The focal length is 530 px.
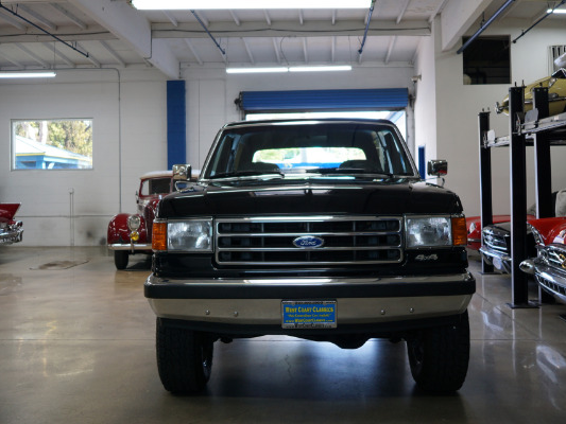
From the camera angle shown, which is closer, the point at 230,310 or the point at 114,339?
the point at 230,310

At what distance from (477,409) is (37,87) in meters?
14.7

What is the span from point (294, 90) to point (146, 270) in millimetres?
7047

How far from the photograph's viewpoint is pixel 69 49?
13.0 meters

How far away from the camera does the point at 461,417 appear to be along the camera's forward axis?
8.70 feet

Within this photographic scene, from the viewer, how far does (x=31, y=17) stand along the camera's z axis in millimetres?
10454

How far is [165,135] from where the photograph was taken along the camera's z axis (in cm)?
1416

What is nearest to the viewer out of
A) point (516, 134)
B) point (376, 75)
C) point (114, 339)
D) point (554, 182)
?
point (114, 339)

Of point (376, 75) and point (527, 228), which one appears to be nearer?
point (527, 228)

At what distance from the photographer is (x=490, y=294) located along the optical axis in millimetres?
6154

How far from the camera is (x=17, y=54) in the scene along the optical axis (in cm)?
1341

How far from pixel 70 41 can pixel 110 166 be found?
135 inches

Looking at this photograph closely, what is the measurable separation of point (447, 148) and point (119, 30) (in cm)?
698

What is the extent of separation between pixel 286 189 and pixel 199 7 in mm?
6411

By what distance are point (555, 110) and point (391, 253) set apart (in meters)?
4.94

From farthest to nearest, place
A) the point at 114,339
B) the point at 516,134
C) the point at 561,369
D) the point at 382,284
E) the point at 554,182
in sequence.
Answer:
the point at 554,182, the point at 516,134, the point at 114,339, the point at 561,369, the point at 382,284

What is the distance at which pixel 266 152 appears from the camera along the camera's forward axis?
380cm

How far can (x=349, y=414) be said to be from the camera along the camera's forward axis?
272 cm

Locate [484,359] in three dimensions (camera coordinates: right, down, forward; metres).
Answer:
(1.41, 1.03, 3.64)

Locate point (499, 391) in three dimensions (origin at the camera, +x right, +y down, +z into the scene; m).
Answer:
(1.25, 1.04, 3.02)

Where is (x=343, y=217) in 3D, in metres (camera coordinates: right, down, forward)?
(0.29, 0.03, 2.48)

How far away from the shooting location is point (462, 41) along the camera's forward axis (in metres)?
11.1
